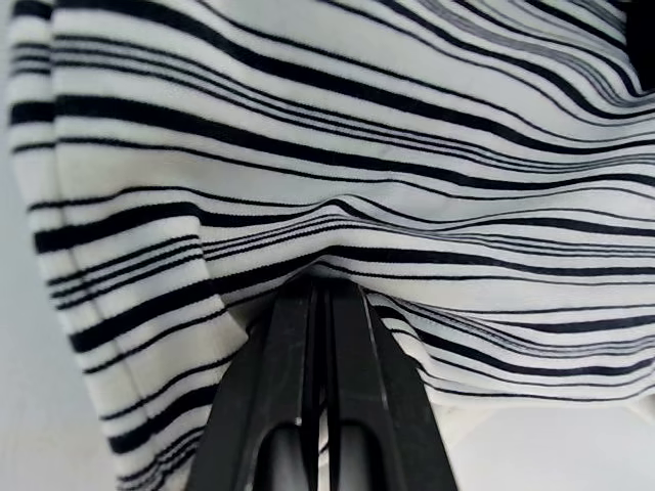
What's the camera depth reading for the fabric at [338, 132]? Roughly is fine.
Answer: 8 centimetres or so.
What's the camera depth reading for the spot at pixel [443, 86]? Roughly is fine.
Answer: 9 centimetres or so.
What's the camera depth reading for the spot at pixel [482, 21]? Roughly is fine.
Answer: 9 centimetres or so.
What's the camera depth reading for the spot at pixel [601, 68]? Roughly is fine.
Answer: 10 centimetres or so.
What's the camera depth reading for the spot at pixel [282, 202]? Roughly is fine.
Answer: 8 centimetres or so.
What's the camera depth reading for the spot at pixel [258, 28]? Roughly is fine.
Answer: 7 centimetres or so.
